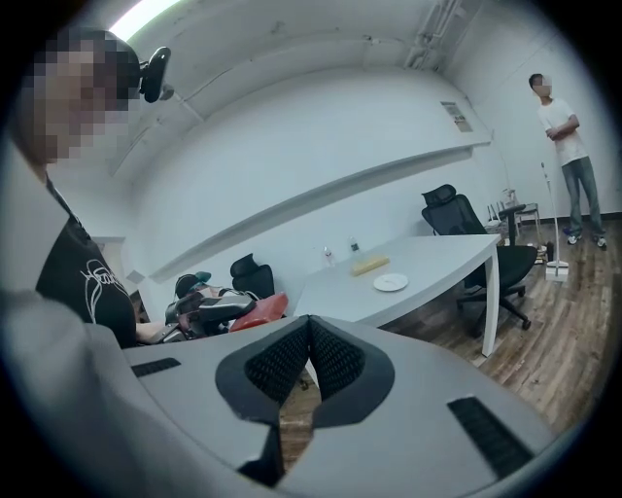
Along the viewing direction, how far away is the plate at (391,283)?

0.53 metres

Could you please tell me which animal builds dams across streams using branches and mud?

Beavers build dams across streams using branches and mud.

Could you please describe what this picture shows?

This is a fisheye view of a room with pale walls, a table holding a few small items, some chairs, a person close to the camera on the left and another standing with folded arms on the right, with a gripper in the foreground.

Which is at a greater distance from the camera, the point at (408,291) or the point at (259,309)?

The point at (408,291)

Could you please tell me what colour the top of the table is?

White

